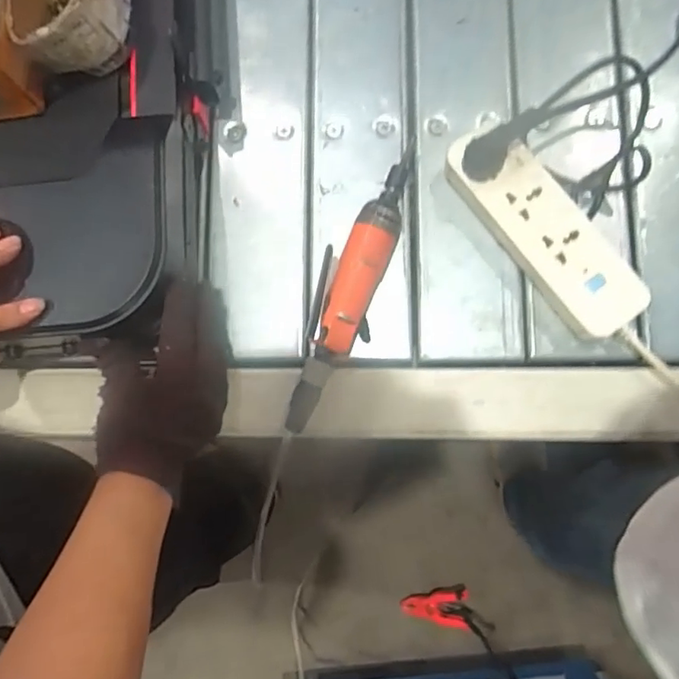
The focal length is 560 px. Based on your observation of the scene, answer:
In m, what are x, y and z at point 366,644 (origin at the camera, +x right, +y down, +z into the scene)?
(0.058, 0.652, 1.193)

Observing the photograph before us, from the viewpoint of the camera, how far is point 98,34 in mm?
454

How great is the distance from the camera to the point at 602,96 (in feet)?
1.772

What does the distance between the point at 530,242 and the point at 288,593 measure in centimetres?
97.3

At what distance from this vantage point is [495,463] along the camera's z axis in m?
1.181

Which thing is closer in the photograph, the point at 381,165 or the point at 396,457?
the point at 381,165

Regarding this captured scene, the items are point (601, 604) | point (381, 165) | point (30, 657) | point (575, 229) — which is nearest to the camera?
point (30, 657)

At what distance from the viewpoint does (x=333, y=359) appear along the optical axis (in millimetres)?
520

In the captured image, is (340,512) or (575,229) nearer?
(575,229)

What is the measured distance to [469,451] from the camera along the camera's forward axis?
1191 mm

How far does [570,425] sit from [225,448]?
90.2 centimetres

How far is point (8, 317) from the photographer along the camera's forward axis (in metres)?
0.419

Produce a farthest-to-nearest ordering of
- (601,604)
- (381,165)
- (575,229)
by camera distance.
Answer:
(601,604)
(381,165)
(575,229)

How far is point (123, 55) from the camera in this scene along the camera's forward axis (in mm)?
484

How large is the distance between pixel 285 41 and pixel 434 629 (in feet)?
3.658

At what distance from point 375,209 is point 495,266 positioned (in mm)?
126

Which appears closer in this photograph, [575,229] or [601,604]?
[575,229]

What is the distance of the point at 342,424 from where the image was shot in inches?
19.98

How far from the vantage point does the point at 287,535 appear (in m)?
1.190

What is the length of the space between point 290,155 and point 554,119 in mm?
259

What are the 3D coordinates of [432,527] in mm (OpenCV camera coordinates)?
(203, 409, 1216)

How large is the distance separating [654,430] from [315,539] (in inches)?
33.37

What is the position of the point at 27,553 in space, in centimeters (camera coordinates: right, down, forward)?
(-30.8, 21.1, 55.2)
